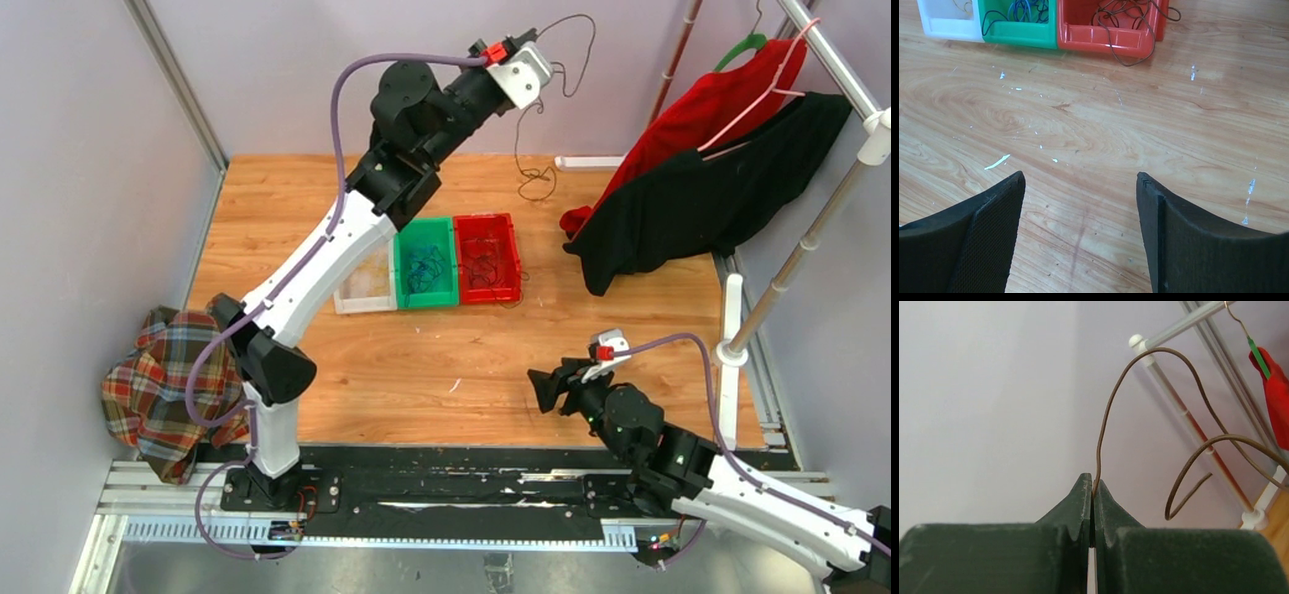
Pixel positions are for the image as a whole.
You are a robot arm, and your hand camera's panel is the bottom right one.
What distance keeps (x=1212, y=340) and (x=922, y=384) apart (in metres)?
0.622

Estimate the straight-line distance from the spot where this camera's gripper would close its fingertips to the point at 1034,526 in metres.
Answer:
0.115

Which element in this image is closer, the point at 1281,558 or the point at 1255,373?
the point at 1281,558

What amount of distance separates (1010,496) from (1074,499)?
39.6 centimetres

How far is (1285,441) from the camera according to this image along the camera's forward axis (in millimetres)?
631

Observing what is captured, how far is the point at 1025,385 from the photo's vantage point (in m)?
0.480

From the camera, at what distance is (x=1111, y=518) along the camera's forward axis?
0.087m

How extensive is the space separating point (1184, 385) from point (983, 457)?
46.4cm

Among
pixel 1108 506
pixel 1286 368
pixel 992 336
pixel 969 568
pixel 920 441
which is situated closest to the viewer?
pixel 969 568

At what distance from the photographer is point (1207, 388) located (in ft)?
2.119

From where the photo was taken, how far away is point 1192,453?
25.18 inches

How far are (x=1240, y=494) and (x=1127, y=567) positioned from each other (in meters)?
0.718

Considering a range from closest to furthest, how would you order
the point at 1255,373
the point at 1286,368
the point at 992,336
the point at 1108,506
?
the point at 1108,506 → the point at 992,336 → the point at 1286,368 → the point at 1255,373

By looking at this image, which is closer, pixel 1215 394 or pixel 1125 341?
pixel 1125 341

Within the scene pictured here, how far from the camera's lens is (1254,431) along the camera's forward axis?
714mm

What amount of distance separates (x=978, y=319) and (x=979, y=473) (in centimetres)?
26.5

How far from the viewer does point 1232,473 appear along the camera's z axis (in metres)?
0.679

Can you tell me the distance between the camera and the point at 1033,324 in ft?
1.589

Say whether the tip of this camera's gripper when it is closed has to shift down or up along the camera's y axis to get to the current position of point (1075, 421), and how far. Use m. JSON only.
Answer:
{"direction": "up", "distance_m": 0.072}

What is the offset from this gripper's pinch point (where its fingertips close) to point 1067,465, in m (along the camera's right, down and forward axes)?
(-0.051, 0.015, 0.363)

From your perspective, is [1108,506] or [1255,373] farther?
[1255,373]

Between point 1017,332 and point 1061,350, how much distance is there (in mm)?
85

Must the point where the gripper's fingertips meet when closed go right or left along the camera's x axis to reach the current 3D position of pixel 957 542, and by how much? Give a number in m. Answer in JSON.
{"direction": "left", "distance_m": 0.017}

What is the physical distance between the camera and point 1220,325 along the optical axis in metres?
0.614

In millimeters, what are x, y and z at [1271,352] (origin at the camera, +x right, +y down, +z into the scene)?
(378, -200, 555)

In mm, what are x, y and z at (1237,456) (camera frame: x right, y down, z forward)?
(377, 23, 687)

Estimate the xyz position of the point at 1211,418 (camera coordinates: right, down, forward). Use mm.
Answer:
(293, -72, 653)
